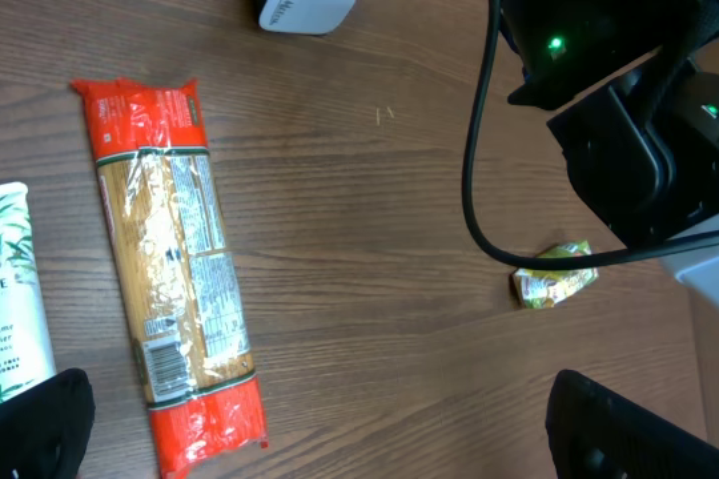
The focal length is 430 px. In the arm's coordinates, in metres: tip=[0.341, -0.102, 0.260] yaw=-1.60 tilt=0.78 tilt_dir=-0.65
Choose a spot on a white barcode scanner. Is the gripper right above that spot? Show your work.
White barcode scanner: pixel (277, 20)
Going straight down, the gripper lands at: (137, 331)
Error right in the picture ≈ 0.101 m
Error up in the picture ≈ 0.280 m
Picture right, in the arm's axes = (cos(yaw), sin(yaw)) = (cos(-1.60), sin(-1.60)) = (-0.029, -1.000)
Picture up, in the arm's axes = (-sin(yaw), cos(yaw)) = (1.000, -0.029)
Move = error right · picture right + error up · picture up = 0.101 · (-0.029, -1.000) + 0.280 · (1.000, -0.029) = (0.277, -0.109) m
New position = tip + move = (0.341, -0.102) + (0.277, -0.109) = (0.618, -0.211) m
Distance to move = √(0.277² + (-0.109)²) = 0.298 m
Lined up (within 0.02 m)? 0.298 ≥ 0.02, so no
